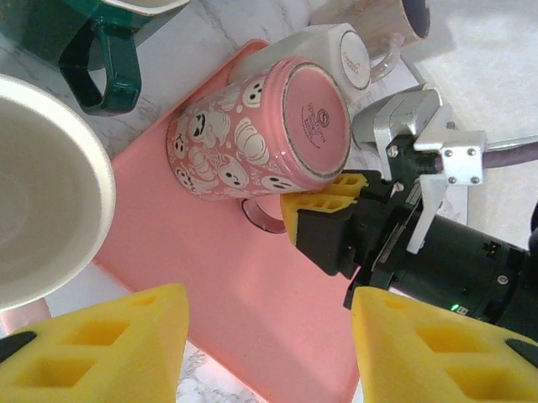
- Is the pointing axis of your fingers within 5.1 cm of the white mug at pixel [56, 176]? (yes/no)
- No
- Tell me how much farther the gripper must advance to line up with the tray at pixel [270, 318]. Roughly is fine.
- Approximately 16 cm
- Which gripper-frame move puts the fingers right at the dark cup at pixel [59, 31]? Roughly is fine.
- Left: 10 cm, up: 7 cm, forward: 11 cm
- Work out how far left or right the handle at pixel [118, 100] is from the claw. Roughly is fine.
- Left: 7 cm
- What's the remaining forward stroke to the pink ghost-print mug at pixel [270, 134]? Roughly is fine.
- Approximately 11 cm
- In gripper terms, how much left/right and up/down until the tool tip points at the tray at pixel [270, 318]? Roughly is fine.
- Left: 0 cm, down: 19 cm
- From the gripper's perspective, how far above or below its aim is the handle at pixel [118, 100]? Roughly is fine.
- Up: 4 cm
